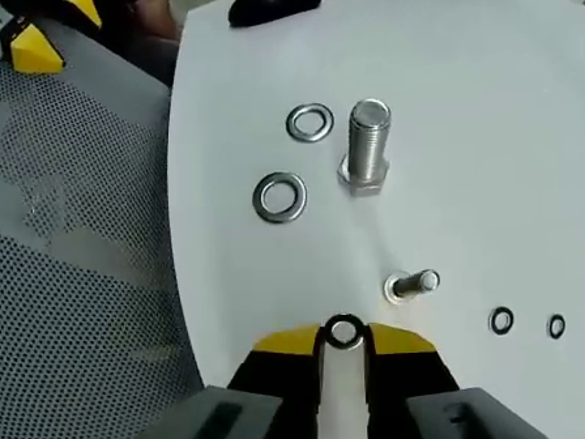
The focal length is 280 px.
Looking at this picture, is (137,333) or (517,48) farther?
(517,48)

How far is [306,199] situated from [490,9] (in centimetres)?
38.6

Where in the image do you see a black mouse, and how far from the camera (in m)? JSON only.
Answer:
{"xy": [273, 0], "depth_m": 0.237}

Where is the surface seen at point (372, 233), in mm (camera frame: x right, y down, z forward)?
(50, 9, 167)

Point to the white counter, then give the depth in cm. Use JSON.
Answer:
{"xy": [524, 89], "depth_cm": 17.9}

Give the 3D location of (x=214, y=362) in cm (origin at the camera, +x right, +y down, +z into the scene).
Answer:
(-5.4, 9.4, 15.9)

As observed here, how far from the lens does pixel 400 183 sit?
17.3 cm

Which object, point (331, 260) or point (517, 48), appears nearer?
point (331, 260)

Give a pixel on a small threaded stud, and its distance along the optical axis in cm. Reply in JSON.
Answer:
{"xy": [414, 284], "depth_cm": 10.4}

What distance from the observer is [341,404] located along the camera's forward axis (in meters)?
0.138

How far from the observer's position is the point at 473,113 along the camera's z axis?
18.0 centimetres

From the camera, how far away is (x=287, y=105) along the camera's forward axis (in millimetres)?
209

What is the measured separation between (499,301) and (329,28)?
11.52 inches

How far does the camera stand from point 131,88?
0.207 m

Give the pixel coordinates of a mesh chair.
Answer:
(41, 285)

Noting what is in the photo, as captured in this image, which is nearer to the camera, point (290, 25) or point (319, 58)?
point (319, 58)

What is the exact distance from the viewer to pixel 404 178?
0.174 meters

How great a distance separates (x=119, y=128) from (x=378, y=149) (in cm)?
21.5

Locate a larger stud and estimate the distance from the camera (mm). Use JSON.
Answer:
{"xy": [366, 146], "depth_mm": 129}

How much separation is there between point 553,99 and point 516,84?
52 mm

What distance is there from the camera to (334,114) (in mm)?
199

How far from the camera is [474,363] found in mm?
128

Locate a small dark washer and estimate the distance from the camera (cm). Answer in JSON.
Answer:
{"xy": [344, 332], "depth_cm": 12.5}
